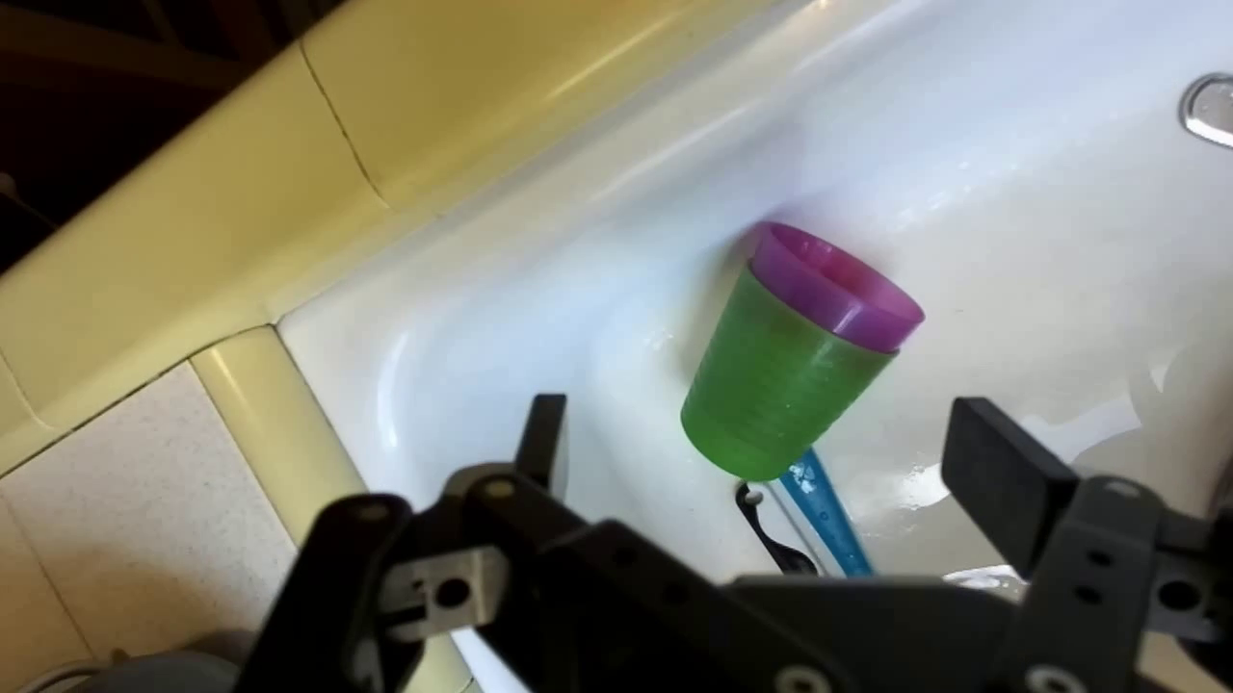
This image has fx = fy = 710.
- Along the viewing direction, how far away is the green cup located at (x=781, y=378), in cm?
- Its depth is about 29.0 cm.
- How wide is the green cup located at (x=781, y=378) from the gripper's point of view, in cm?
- Something like 6.1 cm.
